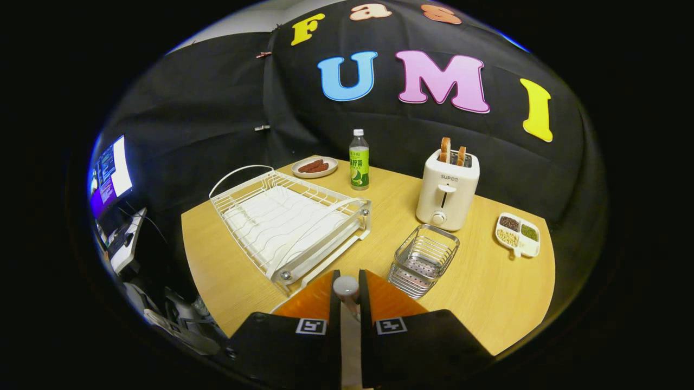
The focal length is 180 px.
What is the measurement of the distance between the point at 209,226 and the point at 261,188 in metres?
0.26

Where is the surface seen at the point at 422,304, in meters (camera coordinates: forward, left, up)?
(0.223, -0.112, -0.188)

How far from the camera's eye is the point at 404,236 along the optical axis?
371 millimetres

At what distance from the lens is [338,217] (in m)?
0.44

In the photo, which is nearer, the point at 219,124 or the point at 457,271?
the point at 457,271

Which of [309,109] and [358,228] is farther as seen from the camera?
[309,109]

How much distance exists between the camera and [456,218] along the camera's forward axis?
1.121 feet

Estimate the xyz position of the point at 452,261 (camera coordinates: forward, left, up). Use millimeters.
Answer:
(294, -199, -134)

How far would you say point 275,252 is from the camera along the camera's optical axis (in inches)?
13.37

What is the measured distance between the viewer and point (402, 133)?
0.63m

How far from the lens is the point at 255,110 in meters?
0.82

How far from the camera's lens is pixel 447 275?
26.7cm

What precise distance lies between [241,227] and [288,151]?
776mm

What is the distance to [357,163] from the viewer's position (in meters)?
0.51

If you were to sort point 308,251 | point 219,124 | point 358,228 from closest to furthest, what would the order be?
point 308,251, point 358,228, point 219,124

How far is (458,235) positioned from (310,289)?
370 millimetres

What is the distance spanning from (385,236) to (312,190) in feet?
1.00

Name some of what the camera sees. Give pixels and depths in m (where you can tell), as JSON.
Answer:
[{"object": "wooden table", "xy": [488, 293]}, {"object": "pale spoon", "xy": [346, 286], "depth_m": 0.102}, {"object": "orange plate", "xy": [307, 303], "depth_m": 0.089}, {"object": "small metal basket", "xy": [423, 260], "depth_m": 0.295}, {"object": "white wire dish rack", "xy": [287, 221]}, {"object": "white toaster", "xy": [447, 190], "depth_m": 0.306}]
